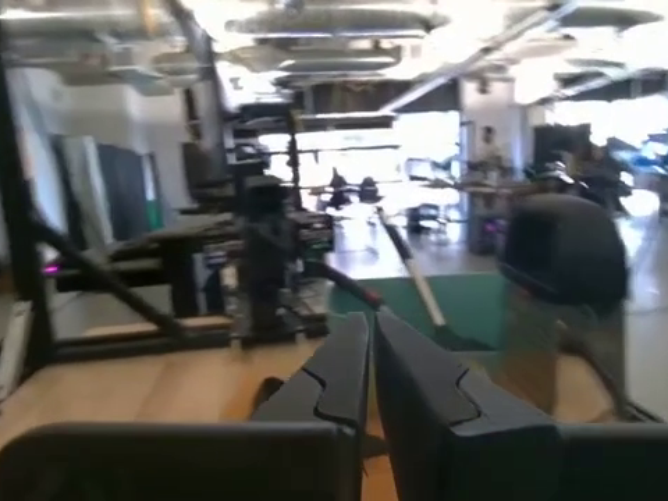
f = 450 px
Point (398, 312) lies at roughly 2.0 feet from the camera.
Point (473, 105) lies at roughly 15.8 feet from the camera.
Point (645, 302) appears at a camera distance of 10.3 feet.
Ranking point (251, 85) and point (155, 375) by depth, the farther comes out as point (251, 85).
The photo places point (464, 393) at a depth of 0.2 feet.
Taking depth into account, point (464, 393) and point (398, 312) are 1.9 feet apart.
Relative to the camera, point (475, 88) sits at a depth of 15.8 feet.
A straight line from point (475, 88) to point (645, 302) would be 9.1 feet long.
